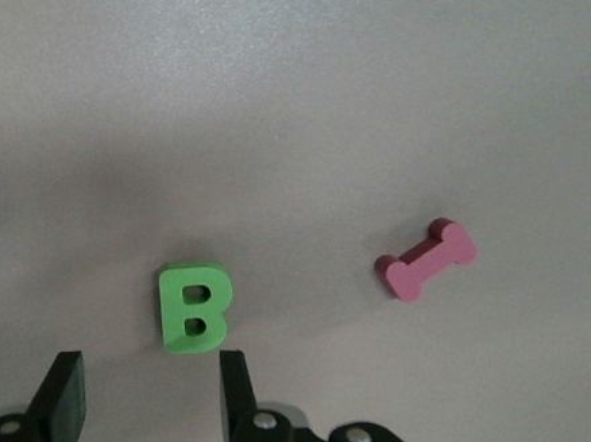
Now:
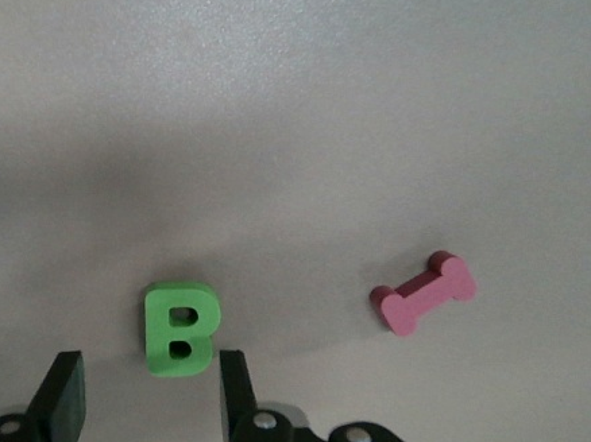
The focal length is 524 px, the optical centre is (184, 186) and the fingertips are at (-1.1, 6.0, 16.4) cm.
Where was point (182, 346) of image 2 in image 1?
[196, 322]
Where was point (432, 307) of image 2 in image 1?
[435, 272]
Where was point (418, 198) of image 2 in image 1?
[416, 169]
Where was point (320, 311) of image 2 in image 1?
[327, 283]
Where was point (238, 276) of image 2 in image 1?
[246, 253]
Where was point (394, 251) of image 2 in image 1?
[396, 220]
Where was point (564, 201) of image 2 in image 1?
[557, 164]
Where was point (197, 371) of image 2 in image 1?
[213, 346]
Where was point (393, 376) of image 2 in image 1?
[401, 342]
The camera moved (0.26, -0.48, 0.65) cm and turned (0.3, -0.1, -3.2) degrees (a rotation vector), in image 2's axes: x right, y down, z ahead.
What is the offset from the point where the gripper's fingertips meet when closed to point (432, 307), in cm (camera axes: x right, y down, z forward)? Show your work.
Match in image 1: (435, 272)
Lens distortion: small, but the point shifts too little to triangulate reliably
Depth: about 17.3 cm
Right of the camera = (x - centre x) * depth / focal length = (432 - 184) * 17.3 / 524 = 8.2 cm
Down from the camera = (y - centre y) * depth / focal length = (307 - 186) * 17.3 / 524 = 4.0 cm
Offset = (right, down, depth) - fingertips = (8.2, 4.0, 17.3) - (-1.1, 6.0, 16.4) = (9.3, -2.0, 0.9) cm
Between the fingers? no
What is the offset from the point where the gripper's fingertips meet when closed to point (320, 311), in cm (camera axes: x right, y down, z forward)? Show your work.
Match in image 1: (327, 283)
Lens distortion: small
Corrected for the turn = (327, 283) rotated by (-0.3, 0.1, 3.2) degrees = (322, 294)
Parallax in y = 294 - 311 = -17 px
Pixels from centre = 294 - 186 = 108 px
Depth = (focal length * move down - pixels from centre * move ahead) / parallax = (524 * (-0.48) - 108 * 0.65) / (-17) = (-251.52 - 70.2) / (-17) = -321.72 / (-17) = 18.9 cm
Right of the camera = (x - centre x) * depth / focal length = (320 - 184) * 18.9 / 524 = 4.9 cm
Down from the camera = (y - centre y) * depth / focal length = (311 - 186) * 18.9 / 524 = 4.5 cm
Offset = (right, down, depth) - fingertips = (4.9, 4.5, 18.9) - (-1.1, 6.0, 16.4) = (6.0, -1.5, 2.5) cm
Between the fingers? no
